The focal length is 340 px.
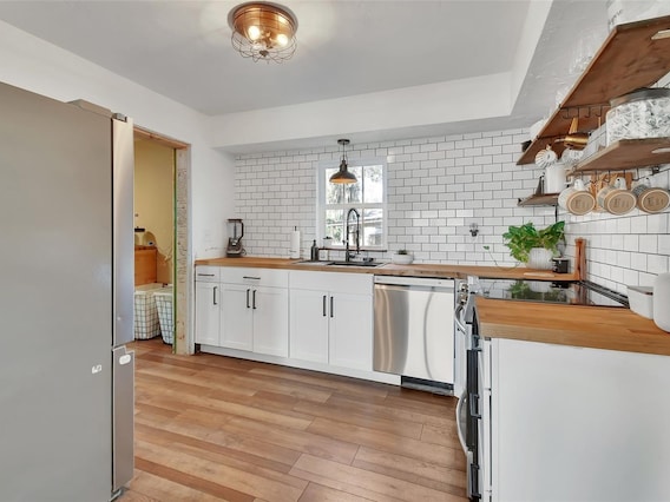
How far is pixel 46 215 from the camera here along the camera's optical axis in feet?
4.05

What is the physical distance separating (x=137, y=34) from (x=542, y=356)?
8.90 feet

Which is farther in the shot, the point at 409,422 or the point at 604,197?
the point at 409,422

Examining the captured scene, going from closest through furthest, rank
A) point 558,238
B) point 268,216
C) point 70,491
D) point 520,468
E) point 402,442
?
point 520,468 → point 70,491 → point 402,442 → point 558,238 → point 268,216

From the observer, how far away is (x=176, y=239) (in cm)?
344

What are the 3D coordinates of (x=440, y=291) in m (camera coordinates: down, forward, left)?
(0.30, 2.53, -0.79)

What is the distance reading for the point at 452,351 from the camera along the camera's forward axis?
2.50 m

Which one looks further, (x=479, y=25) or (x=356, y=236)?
(x=356, y=236)

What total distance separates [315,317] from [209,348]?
129 centimetres

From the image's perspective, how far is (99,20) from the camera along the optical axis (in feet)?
6.48

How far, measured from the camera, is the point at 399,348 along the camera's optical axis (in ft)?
8.72

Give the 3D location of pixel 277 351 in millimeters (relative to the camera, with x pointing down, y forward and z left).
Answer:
(913, 3076, 517)

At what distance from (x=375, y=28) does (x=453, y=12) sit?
1.44 feet

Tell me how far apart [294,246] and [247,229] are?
709 mm

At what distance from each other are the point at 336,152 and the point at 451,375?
235 centimetres

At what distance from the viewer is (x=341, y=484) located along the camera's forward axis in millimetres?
1622

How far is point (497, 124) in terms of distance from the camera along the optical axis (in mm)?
2743

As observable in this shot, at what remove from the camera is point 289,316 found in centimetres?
303

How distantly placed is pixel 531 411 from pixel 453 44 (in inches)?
84.8

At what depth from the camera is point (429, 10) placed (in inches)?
73.1

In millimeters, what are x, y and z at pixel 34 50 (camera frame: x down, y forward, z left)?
(-1254, 2131, 1872)

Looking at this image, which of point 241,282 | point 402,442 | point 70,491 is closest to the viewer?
point 70,491

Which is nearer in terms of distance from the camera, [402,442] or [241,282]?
[402,442]
